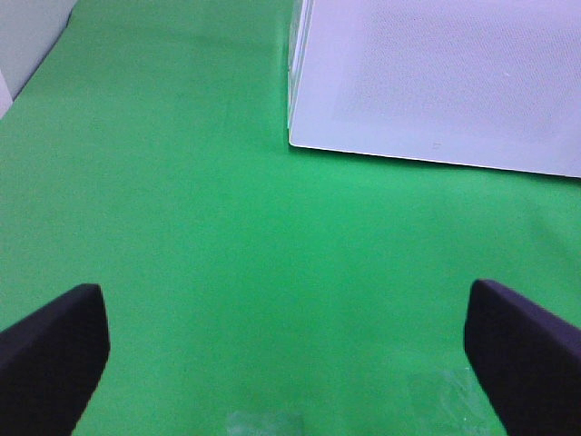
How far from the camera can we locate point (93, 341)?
0.11 meters

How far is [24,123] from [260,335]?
380mm

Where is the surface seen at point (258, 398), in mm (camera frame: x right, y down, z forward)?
(-23, 153, 344)

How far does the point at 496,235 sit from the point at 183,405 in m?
0.34

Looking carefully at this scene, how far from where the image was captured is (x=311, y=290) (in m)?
0.41

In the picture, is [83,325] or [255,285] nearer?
[83,325]

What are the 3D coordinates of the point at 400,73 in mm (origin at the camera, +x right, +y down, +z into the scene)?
(111, -124, 445)

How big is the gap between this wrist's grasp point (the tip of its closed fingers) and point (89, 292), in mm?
50

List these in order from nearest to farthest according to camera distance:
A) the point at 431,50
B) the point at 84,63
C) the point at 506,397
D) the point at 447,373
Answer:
the point at 506,397
the point at 447,373
the point at 431,50
the point at 84,63

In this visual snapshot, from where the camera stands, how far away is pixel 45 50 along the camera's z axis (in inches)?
24.77

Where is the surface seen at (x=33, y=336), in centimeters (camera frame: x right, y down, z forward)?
(-5.0, 2.7, 8.9)

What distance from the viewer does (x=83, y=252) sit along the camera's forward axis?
0.42m

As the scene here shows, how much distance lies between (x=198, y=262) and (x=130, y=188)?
0.399 feet

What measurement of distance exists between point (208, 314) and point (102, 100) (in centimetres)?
33.2

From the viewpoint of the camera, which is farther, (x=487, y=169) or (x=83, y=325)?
(x=487, y=169)

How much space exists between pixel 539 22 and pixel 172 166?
38.8cm

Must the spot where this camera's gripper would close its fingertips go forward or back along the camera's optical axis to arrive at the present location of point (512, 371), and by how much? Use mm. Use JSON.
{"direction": "back", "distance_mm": 19}

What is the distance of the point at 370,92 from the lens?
462 mm

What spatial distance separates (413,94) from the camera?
1.517ft

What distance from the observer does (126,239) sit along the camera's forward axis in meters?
0.43

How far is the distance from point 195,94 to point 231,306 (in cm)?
31.3

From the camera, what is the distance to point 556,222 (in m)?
0.49

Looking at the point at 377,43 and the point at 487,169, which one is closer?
the point at 377,43

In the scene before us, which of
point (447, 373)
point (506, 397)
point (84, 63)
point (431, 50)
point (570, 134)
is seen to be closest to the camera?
point (506, 397)

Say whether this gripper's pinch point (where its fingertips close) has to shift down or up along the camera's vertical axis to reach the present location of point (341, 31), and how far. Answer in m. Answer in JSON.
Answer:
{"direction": "up", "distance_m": 0.184}

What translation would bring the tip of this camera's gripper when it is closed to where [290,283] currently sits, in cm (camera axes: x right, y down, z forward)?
(0.1, 4.7, 29.2)

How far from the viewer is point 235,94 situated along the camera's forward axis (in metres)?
0.60
